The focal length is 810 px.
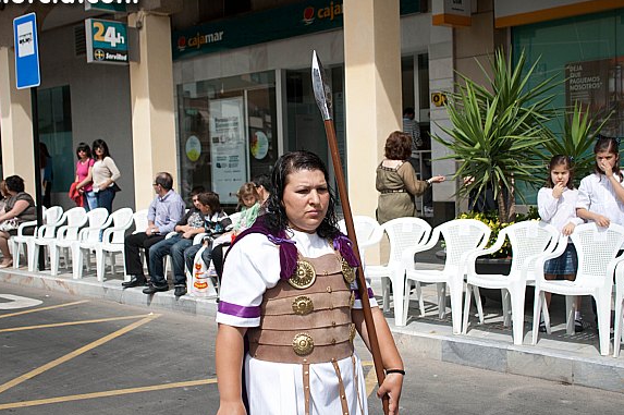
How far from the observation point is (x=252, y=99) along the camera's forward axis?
1786 centimetres

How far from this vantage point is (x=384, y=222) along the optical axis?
8958mm

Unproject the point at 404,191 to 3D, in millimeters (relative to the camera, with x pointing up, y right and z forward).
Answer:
(180, 1021, 8899)

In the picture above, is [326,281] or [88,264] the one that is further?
[88,264]

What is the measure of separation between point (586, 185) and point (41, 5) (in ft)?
39.4

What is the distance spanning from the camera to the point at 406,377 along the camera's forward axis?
6.32m

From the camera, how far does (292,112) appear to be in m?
17.4

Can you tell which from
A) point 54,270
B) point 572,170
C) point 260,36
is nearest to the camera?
point 572,170

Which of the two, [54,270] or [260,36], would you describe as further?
[260,36]

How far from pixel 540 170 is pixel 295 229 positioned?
221 inches

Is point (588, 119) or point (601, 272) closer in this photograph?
point (601, 272)

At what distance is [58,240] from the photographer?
11849 mm

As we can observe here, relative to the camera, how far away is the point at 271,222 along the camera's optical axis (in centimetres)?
297

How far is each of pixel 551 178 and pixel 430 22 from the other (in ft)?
22.7

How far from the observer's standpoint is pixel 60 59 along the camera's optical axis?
22.2m

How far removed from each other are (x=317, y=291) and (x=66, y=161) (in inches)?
819

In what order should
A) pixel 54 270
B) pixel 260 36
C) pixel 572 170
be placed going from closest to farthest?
pixel 572 170, pixel 54 270, pixel 260 36

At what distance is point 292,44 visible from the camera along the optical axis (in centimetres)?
1639

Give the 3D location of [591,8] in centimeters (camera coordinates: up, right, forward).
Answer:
(291, 409, 1174)

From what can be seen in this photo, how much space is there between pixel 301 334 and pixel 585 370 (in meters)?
3.73

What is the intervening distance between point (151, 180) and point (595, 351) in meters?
8.76

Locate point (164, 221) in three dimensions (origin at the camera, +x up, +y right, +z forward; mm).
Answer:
(-181, -1882, 10375)

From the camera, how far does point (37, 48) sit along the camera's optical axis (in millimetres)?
11526
